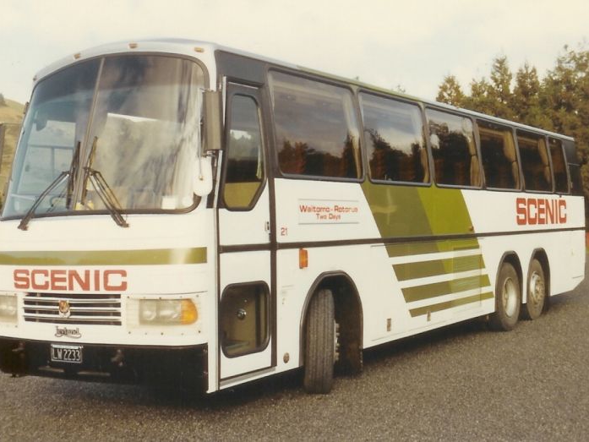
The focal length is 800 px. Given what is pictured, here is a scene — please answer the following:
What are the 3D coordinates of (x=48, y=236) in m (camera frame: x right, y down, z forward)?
(-1.98, 0.12, 6.43)

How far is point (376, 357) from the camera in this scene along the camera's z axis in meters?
9.76

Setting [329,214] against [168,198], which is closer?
[168,198]

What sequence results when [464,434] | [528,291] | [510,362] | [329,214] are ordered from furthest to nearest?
[528,291] > [510,362] > [329,214] > [464,434]

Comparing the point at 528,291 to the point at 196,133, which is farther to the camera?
the point at 528,291

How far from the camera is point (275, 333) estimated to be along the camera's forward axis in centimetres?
678

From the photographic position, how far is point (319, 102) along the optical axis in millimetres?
7855

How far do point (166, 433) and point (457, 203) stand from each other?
5355mm

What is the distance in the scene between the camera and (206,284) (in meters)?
6.08

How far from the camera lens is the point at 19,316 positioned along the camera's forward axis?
6.53m

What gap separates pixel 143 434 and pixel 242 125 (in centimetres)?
263

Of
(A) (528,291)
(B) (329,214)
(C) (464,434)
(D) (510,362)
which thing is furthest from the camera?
(A) (528,291)

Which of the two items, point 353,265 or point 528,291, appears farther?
point 528,291

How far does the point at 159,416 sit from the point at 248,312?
1.19m

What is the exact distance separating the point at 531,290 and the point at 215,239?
7934mm

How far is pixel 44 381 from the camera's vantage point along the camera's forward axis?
857cm

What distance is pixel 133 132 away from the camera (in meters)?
6.34

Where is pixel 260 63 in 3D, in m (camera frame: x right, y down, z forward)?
(-0.30, -1.39, 7.06)

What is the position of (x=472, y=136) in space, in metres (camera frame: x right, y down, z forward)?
(2.48, -1.18, 11.11)

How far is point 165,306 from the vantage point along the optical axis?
5.98 metres

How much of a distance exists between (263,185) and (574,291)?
40.8 ft

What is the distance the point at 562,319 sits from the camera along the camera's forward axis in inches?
505

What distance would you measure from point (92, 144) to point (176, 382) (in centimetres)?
203
